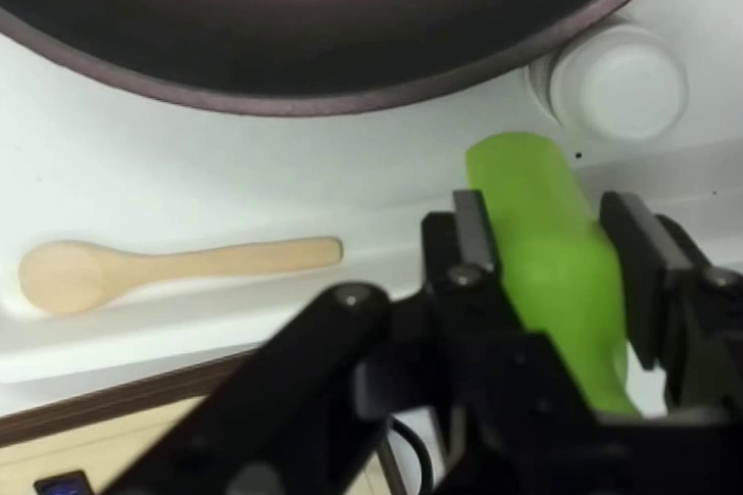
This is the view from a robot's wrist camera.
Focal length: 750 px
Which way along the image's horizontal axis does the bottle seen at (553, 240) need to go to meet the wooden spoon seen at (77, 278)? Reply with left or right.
left

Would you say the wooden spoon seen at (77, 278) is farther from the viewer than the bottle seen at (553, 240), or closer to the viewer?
farther

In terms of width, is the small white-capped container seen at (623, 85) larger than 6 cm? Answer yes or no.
no

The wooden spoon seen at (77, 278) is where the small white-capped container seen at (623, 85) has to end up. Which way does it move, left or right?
left

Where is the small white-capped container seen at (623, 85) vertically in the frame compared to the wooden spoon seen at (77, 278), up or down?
up

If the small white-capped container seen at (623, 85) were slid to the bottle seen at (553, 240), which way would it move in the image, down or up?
down

